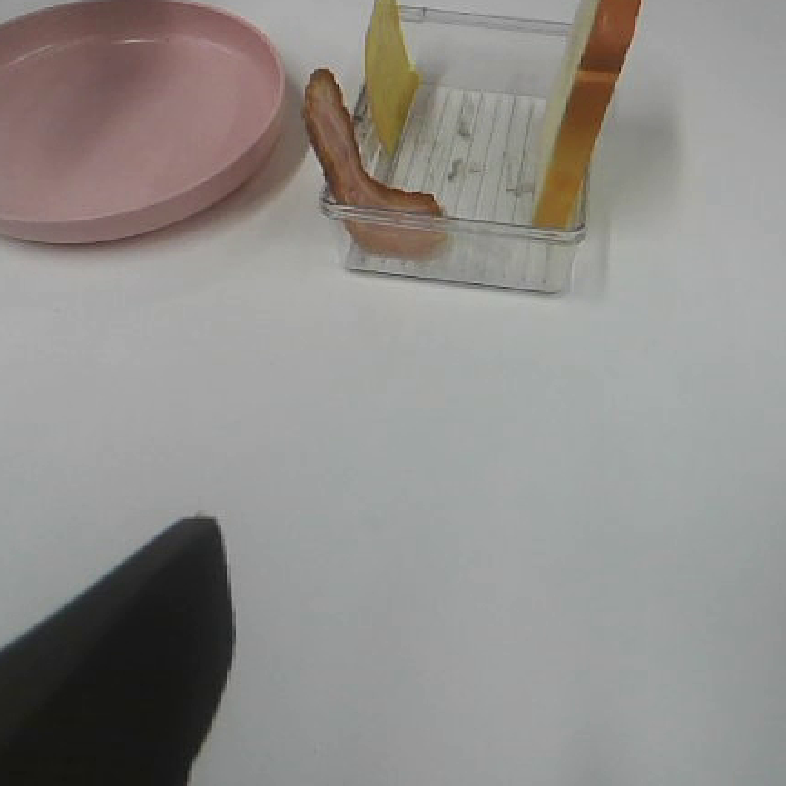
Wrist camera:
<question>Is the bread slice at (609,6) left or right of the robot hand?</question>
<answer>right</answer>
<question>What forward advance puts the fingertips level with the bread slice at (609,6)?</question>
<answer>34 centimeters</answer>
